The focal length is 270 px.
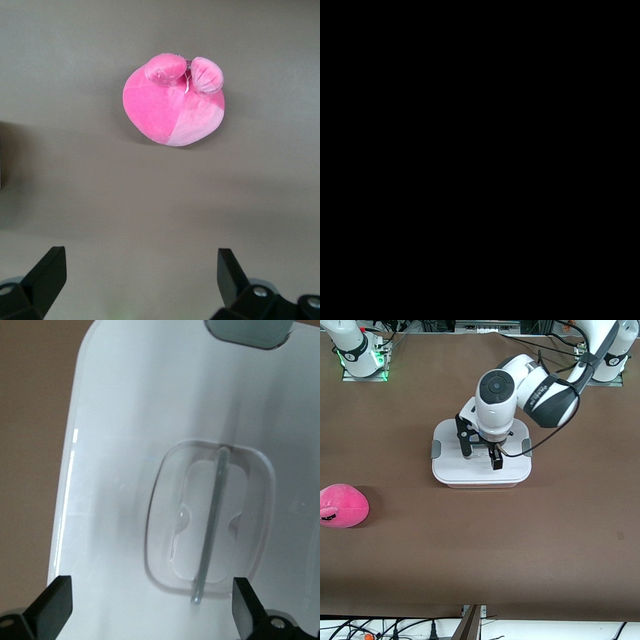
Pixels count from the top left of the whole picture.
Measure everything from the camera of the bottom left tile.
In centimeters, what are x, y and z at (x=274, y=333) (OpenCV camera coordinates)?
(8.7, -11.1, 20.1)

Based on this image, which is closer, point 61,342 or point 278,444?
point 278,444

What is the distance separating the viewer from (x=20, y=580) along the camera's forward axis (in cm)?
37.1

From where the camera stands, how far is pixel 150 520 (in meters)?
0.218

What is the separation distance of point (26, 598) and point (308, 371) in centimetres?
42.1

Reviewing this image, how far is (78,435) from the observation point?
0.206 meters

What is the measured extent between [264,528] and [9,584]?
34.1 cm

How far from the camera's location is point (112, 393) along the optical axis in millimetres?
205

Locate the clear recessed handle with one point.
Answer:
(209, 523)

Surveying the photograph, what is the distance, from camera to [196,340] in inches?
8.02

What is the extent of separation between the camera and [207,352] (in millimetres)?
205

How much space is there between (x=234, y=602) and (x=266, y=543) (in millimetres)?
97

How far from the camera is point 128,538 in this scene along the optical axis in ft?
0.713

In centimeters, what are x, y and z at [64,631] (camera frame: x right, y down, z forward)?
(-7.7, 12.3, 22.1)

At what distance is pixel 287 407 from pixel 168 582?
171mm

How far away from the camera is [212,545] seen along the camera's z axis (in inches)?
8.69

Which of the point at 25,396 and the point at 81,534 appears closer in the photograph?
the point at 81,534

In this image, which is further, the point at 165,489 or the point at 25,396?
the point at 25,396
